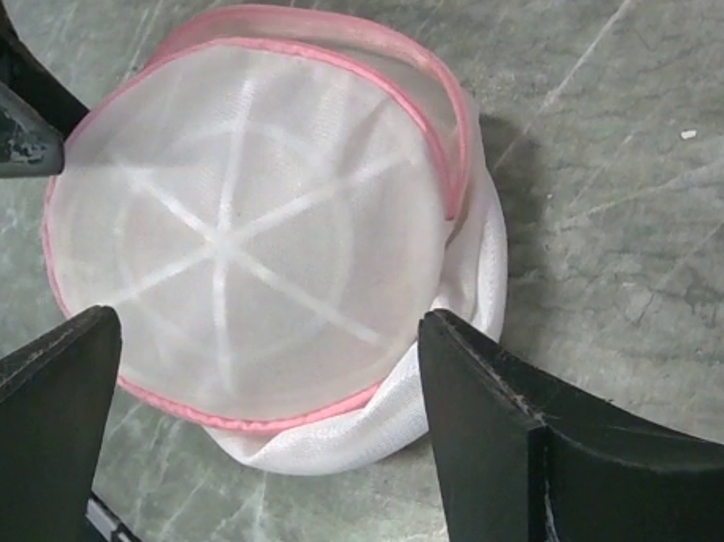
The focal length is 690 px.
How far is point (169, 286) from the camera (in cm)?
25.3
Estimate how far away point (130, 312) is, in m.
0.261
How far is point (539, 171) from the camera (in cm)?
25.3
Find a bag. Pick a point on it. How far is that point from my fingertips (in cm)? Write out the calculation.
Where the fingertips would meet: at (268, 322), depth ≈ 14.9 cm
Bag: at (247, 239), depth ≈ 24.1 cm
Ahead = object depth - fingertip depth = 24.1 - 14.9 = 9.2 cm
Right of the fingertips ≈ -1.1 cm
Down from the fingertips ≈ -1.7 cm
Distance = sqrt(ahead^2 + right^2 + down^2) = sqrt(9.2^2 + (-1.1)^2 + (-1.7)^2) = 9.4 cm
